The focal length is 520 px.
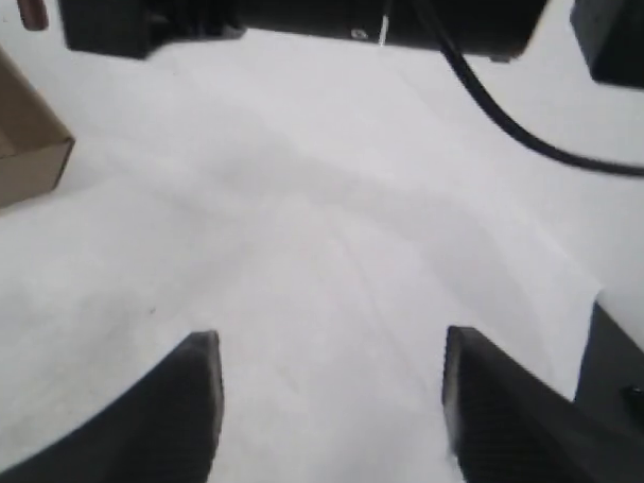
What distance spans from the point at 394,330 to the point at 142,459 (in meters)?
0.393

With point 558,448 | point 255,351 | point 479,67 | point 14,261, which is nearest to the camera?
point 558,448

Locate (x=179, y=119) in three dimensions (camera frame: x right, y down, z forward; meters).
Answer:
(-0.123, -0.105, 0.451)

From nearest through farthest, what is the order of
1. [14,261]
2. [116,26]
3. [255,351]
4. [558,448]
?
[558,448] < [116,26] < [14,261] < [255,351]

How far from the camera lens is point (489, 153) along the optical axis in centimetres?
63.3

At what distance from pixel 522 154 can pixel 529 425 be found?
58.8 centimetres

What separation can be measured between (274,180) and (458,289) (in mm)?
225

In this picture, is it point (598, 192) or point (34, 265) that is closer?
point (34, 265)

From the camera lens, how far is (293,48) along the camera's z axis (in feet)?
2.108

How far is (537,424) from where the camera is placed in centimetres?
7.8

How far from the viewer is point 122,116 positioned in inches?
16.33

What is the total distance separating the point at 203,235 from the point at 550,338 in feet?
1.372

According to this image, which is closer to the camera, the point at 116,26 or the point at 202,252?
the point at 116,26

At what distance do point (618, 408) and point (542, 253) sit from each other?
0.189 m

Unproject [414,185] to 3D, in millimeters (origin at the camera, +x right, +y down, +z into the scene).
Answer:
(110, -67, 623)

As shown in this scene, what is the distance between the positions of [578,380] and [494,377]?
1.830 feet

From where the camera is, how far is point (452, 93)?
2.033ft

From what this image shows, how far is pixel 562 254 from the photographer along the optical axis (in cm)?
64.7

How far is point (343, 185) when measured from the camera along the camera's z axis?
536 millimetres

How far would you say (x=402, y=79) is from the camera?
64.7 centimetres

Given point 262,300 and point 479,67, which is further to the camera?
point 479,67

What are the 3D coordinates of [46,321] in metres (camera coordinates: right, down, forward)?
(-0.152, 0.044, 0.295)

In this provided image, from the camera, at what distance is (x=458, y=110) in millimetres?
626
